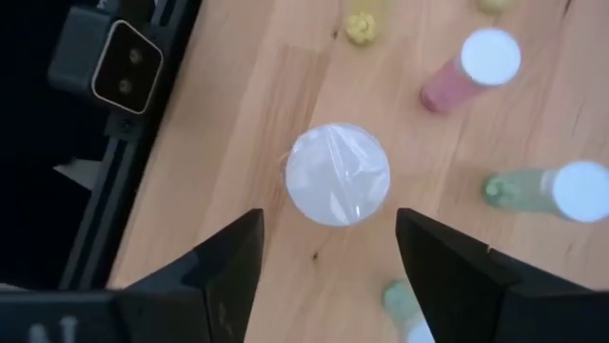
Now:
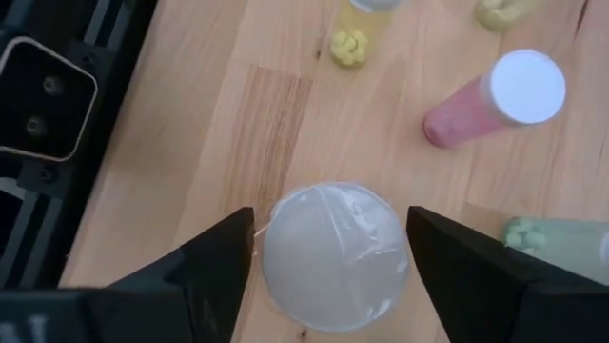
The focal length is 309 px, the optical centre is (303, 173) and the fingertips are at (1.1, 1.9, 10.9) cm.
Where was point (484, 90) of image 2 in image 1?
[458, 60]
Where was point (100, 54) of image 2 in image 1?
[163, 32]
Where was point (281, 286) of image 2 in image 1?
[299, 193]
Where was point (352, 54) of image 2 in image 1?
[363, 34]
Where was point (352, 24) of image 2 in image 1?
[362, 9]
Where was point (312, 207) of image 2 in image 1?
[322, 139]
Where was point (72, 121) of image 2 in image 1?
[145, 84]
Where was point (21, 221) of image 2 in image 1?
[106, 162]
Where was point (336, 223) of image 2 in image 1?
[338, 149]
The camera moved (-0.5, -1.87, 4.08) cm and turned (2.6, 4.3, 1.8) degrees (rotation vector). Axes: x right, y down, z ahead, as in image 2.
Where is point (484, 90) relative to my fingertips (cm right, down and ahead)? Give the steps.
Match in image 1: (458, 60)
Lens distortion: small
Corrected for the turn = (458, 60) rotated by (-2.6, -4.3, -1.8) degrees = (425, 75)
Shift in x = 425 - 484 = -59 px
Pixels from centre = 425 - 303 = 122 px
Depth = (focal length × move right - pixels from centre × move ahead) / shift = (309 × (-0.5) - 122 × 4.08) / (-59) = (-154.5 - 497.76) / (-59) = -652.26 / (-59) = 11.1 cm
Right of the camera = (x - centre x) × depth / focal length = (484 - 303) × 11.1 / 309 = 6.5 cm
Down from the camera = (y - centre y) × depth / focal length = (90 - 173) × 11.1 / 309 = -3.0 cm
From the fingertips = (right, down, depth) - fingertips = (6.5, -3.0, 11.1) - (1.1, 1.9, 10.9) = (5.4, -4.9, 0.2) cm
Between the fingers? no
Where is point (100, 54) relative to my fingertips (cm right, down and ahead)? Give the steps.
Match in image 1: (163, 32)
Lens distortion: small
Corrected for the turn = (163, 32) rotated by (-2.6, -4.3, -1.8) degrees = (133, 48)
Shift in x = 133 - 100 = 33 px
Pixels from centre = 133 - 303 = -170 px
Depth = (focal length × move right - pixels from centre × move ahead) / shift = (309 × (-0.5) - (-170) × 4.08) / 33 = (-154.5 - (-693.6)) / 33 = 539.1 / 33 = 16.3 cm
Right of the camera ≈ -10.8 cm
Down from the camera ≈ -6.4 cm
From the fingertips = (right, down, depth) - fingertips = (-10.8, -6.4, 16.3) - (1.1, 1.9, 10.9) = (-11.9, -8.3, 5.4) cm
Between the fingers? no
